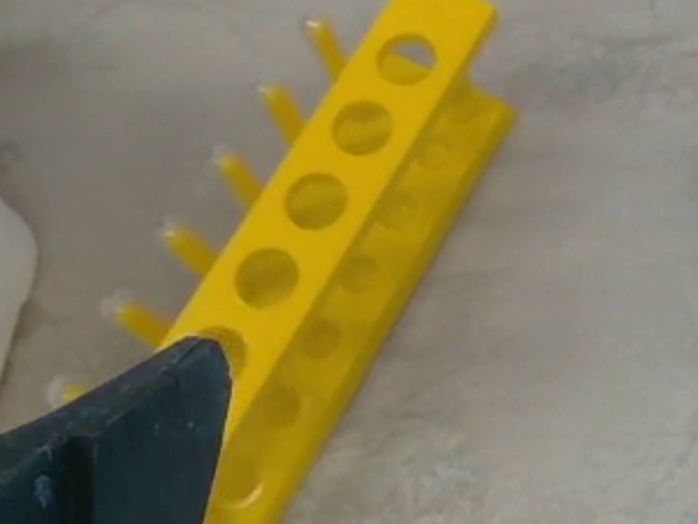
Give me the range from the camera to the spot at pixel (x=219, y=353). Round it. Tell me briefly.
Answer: Maybe 15 cm.
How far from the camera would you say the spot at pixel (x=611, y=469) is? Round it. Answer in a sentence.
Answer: The spot at pixel (x=611, y=469) sits about 39 cm away.
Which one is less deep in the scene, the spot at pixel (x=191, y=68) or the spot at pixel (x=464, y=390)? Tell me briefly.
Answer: The spot at pixel (x=464, y=390), it seems.
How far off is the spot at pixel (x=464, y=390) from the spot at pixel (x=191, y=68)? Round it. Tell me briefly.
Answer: 21 cm or so.
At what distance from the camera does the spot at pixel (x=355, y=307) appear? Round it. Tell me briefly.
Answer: About 42 cm from the camera.
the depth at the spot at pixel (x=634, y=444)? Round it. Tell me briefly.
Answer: Estimated at 39 cm.
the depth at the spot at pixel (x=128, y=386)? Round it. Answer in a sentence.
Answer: The spot at pixel (x=128, y=386) sits about 13 cm away.
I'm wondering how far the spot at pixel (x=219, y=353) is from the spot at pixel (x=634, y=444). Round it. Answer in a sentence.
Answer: I'd say 28 cm.
